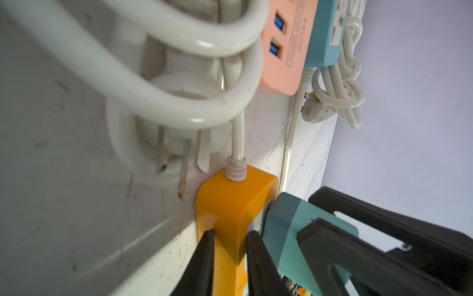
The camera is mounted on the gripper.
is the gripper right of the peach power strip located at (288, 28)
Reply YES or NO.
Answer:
NO
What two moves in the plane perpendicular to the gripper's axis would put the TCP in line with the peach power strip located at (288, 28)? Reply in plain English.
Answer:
The alignment correction needed for the peach power strip located at (288, 28) in the gripper's frame is 2.4 cm to the right and 9.8 cm up.
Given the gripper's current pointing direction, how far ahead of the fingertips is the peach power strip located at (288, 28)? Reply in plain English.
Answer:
The peach power strip located at (288, 28) is 2.5 cm ahead.
